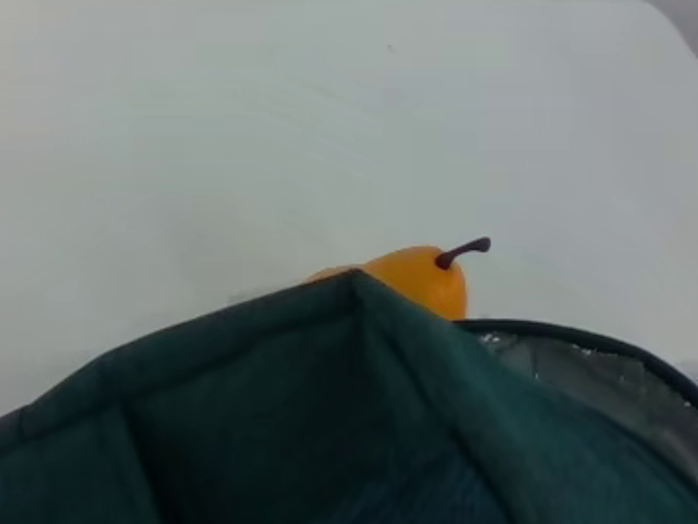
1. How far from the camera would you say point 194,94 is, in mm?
That's 522 mm.
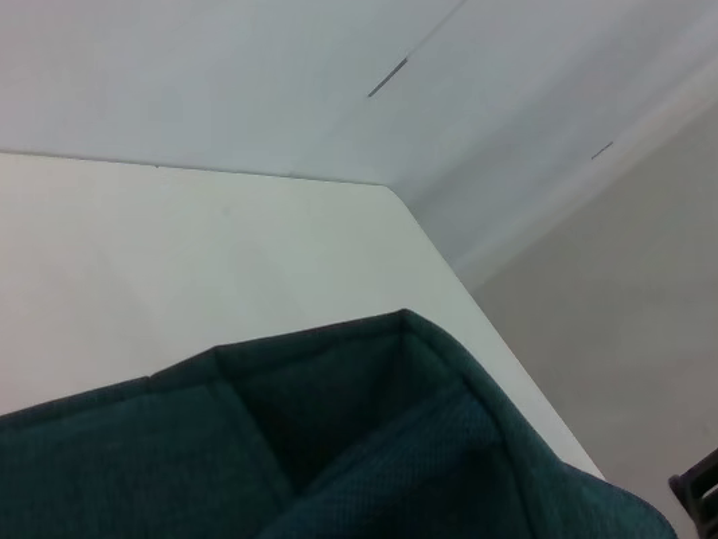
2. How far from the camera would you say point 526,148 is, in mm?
That's 1067 mm.
